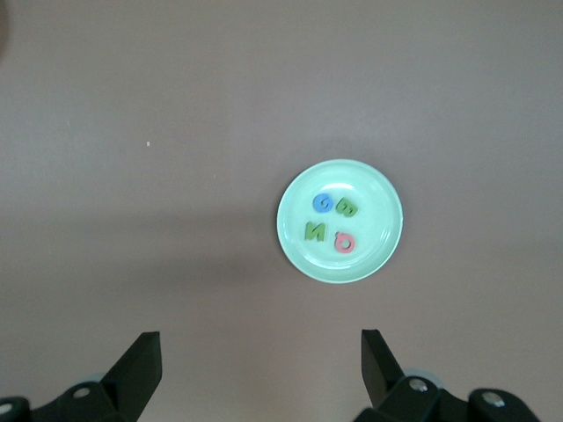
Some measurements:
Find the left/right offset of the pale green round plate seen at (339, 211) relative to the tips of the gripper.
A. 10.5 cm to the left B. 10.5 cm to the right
B. 10.5 cm to the right
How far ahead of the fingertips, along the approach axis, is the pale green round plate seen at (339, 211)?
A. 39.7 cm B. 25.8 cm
A. 39.7 cm
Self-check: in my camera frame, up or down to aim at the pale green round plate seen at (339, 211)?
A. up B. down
A. up
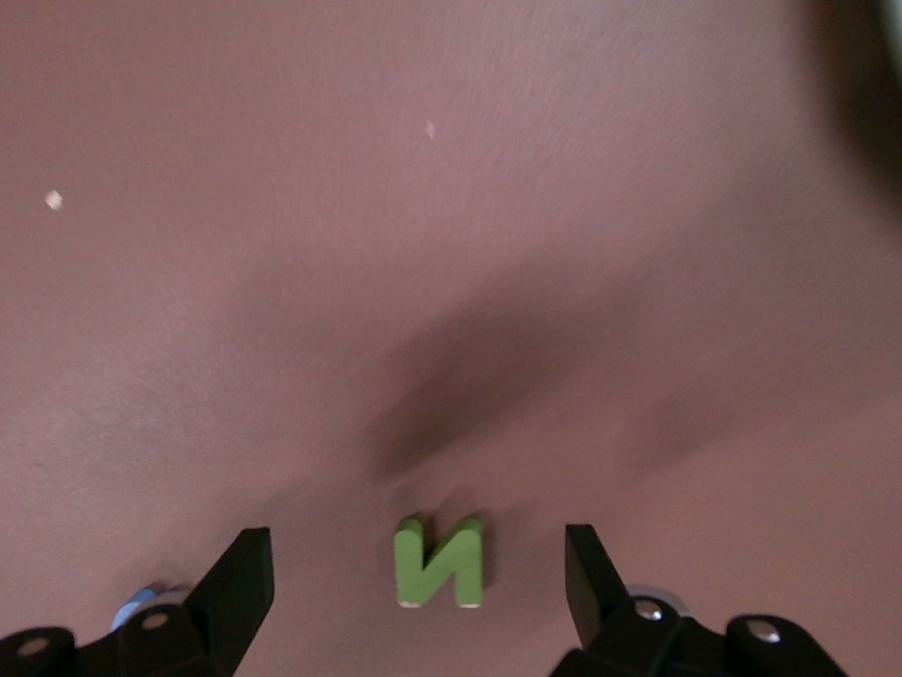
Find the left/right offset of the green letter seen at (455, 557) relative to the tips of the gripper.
1.2 cm to the right
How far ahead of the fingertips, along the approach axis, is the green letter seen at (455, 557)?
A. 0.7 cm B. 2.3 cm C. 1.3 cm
B. 2.3 cm
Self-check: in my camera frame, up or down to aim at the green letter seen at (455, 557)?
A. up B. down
B. down
